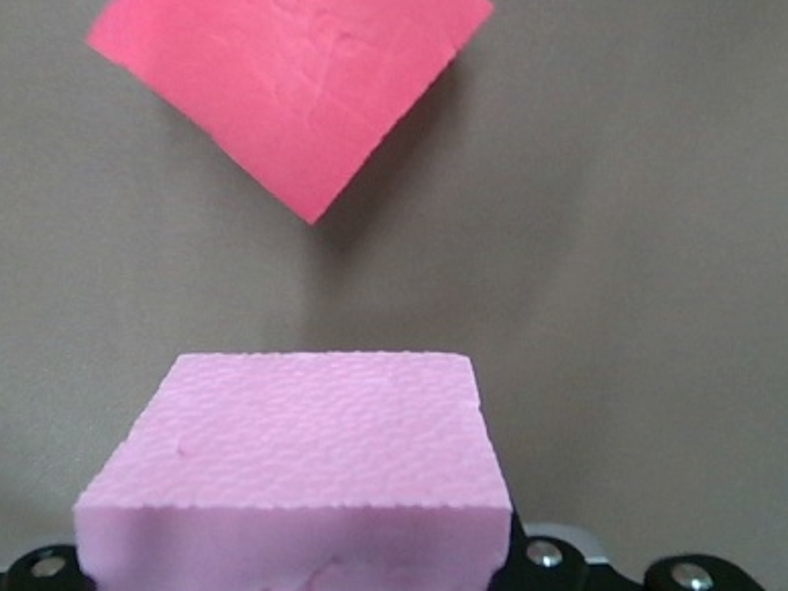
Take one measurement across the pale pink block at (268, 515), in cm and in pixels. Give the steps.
Physical span ≈ 5.7 cm
Opposite edges: (76, 515), (510, 515)
Span in pixels = 510 − 76 = 434 px
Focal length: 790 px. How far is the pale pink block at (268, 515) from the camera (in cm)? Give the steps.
Distance from the camera = focal length × physical span ÷ span in pixels = 790 × 5.7 ÷ 434 = 10.4 cm
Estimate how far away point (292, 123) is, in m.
0.161
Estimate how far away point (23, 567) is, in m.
0.112
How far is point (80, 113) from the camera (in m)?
0.217
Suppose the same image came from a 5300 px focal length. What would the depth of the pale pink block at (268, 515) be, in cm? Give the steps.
Distance from the camera = focal length × physical span ÷ span in pixels = 5300 × 5.7 ÷ 434 = 69.6 cm
